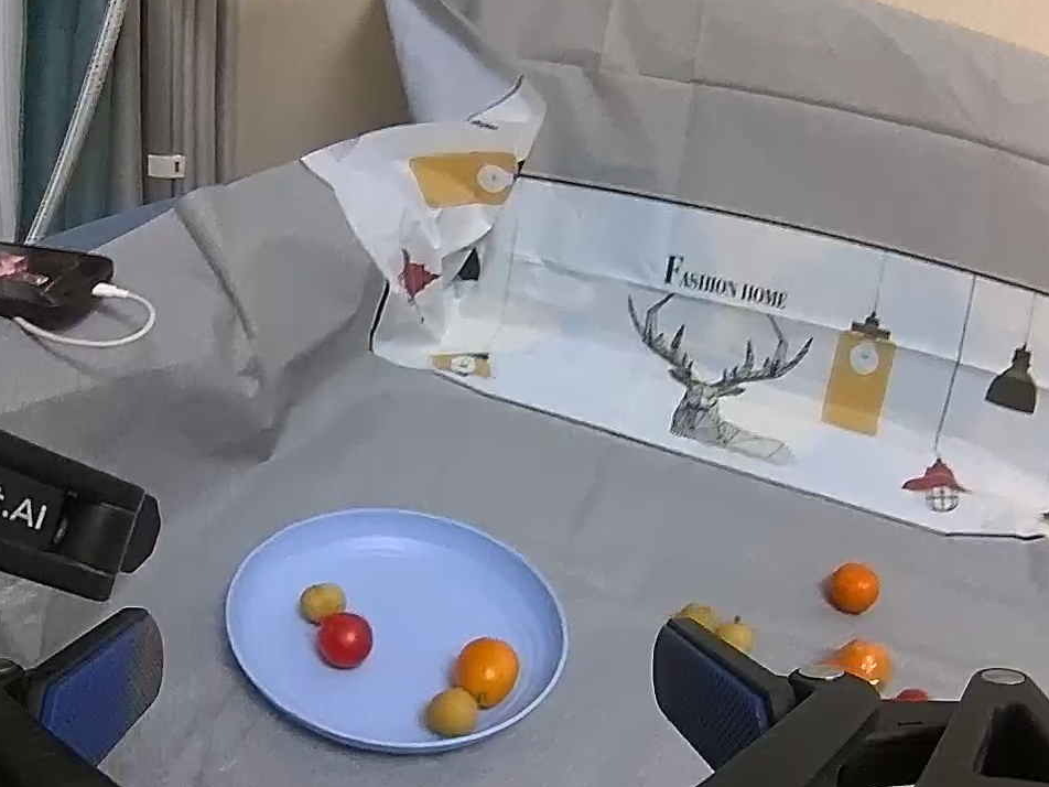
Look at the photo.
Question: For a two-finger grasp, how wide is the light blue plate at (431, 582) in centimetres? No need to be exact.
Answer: 20

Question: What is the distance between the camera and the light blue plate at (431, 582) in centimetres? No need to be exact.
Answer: 52

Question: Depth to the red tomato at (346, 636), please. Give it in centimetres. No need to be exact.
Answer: 45

